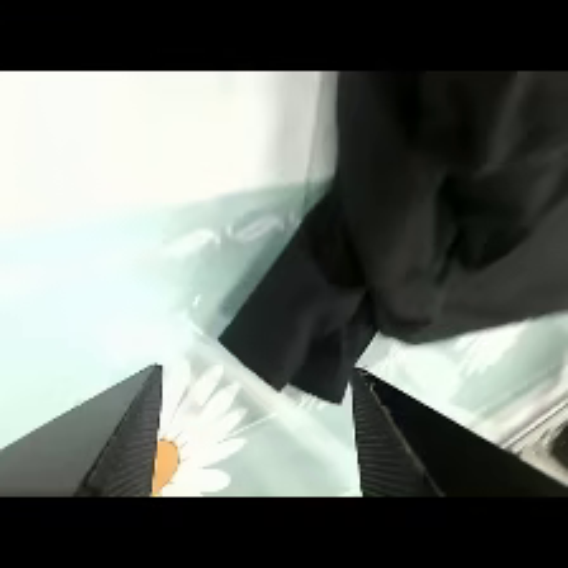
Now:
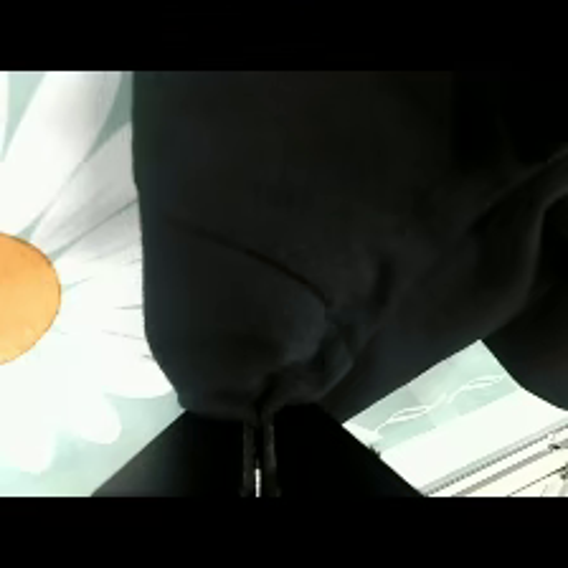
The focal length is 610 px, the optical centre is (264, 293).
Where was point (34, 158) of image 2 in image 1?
[195, 412]
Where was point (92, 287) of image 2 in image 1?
[197, 465]
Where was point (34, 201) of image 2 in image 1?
[190, 429]
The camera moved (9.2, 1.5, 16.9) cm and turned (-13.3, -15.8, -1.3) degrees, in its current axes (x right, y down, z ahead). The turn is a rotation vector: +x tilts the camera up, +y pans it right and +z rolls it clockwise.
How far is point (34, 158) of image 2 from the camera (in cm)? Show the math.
In image 1: (195, 412)
Lens distortion: small
Corrected for the turn = (195, 412) rotated by (13.3, 15.8, 1.3) degrees = (364, 269)
Parallax in x = 364 - 34 = 330 px
Pixels from centre = 364 - 264 = 100 px
Depth = (focal length * move right - pixels from centre * move ahead) / parallax = (610 * 9.2 - 100 * 16.9) / 330 = (5612 - 1690) / 330 = 3922 / 330 = 11.9 cm
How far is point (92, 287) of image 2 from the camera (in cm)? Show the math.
In image 1: (197, 465)
Lens distortion: small
Corrected for the turn = (197, 465) rotated by (13.3, 15.8, 1.3) degrees = (364, 319)
Parallax in x = 364 - 92 = 272 px
Pixels from centre = 364 - 264 = 100 px
Depth = (focal length * move right - pixels from centre * move ahead) / parallax = (610 * 9.2 - 100 * 16.9) / 272 = (5612 - 1690) / 272 = 3922 / 272 = 14.4 cm
